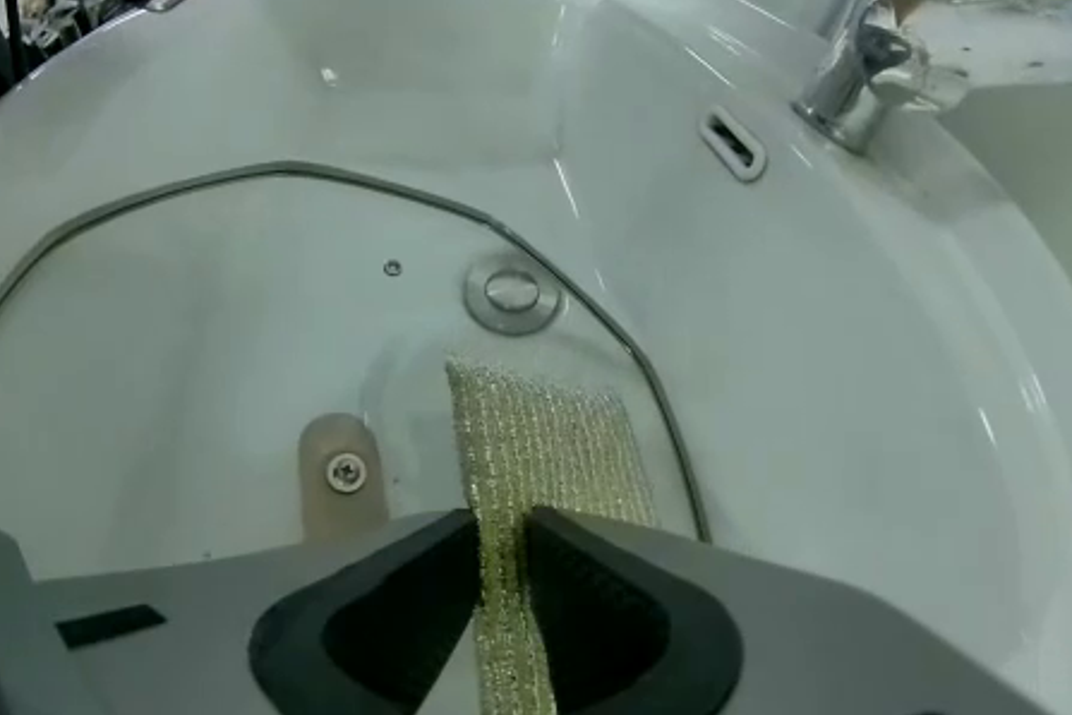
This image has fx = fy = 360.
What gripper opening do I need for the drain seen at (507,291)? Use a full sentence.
To grasp the drain seen at (507,291), the gripper must open about 6.4 cm.
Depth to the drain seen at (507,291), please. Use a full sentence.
The drain seen at (507,291) sits 23.7 cm from the camera.
